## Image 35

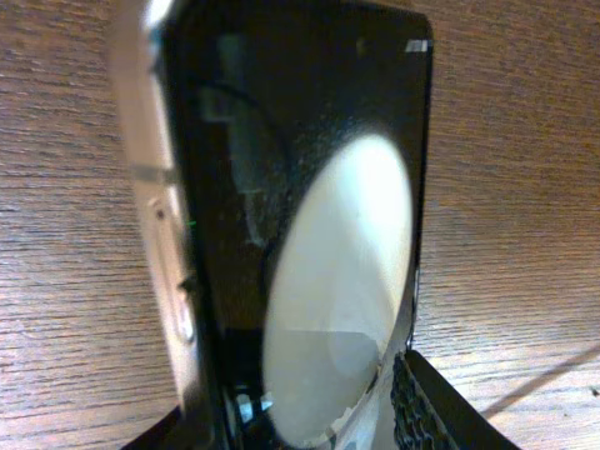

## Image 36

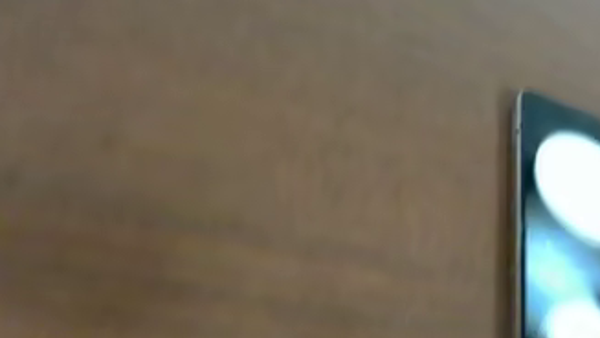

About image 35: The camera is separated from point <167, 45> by 7.6 centimeters.
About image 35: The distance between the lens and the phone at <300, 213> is 8.8 centimeters.
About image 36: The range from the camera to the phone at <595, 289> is 22.2 centimeters.
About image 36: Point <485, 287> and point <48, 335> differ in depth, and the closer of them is point <48, 335>.
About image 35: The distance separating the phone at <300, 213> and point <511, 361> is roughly 10.6 centimeters.
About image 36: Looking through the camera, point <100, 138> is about 21.2 centimeters away.
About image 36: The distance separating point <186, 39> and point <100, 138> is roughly 5.9 centimeters.
